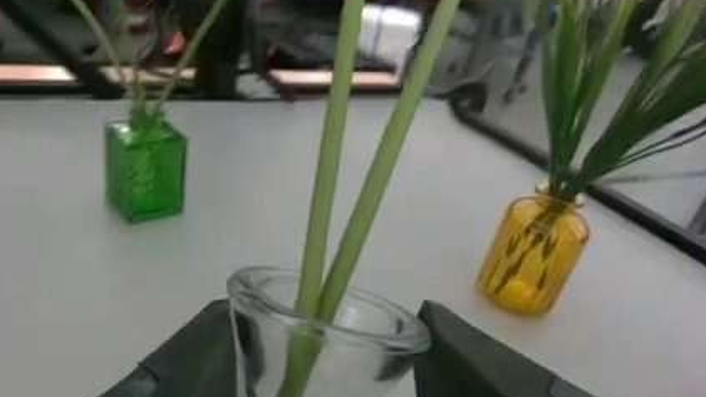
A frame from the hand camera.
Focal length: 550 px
The camera sees the point at x=327, y=183 at a depth of 4.4 inches.
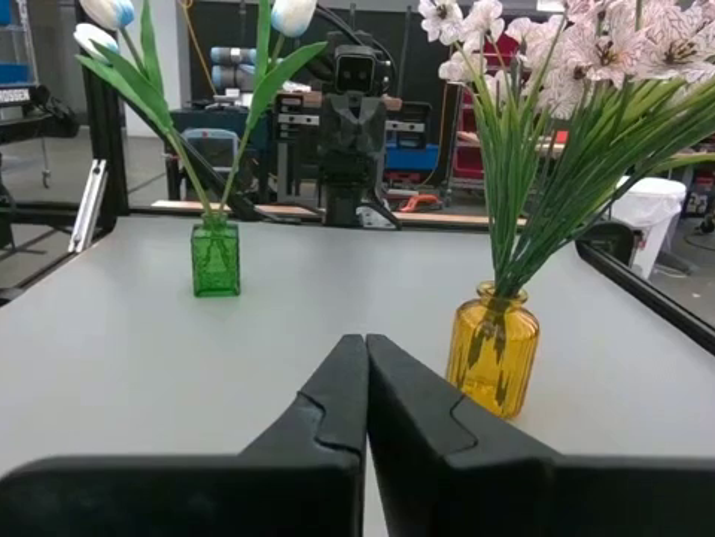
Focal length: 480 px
The camera sees the point at x=714, y=30 at a depth of 7.3 inches.
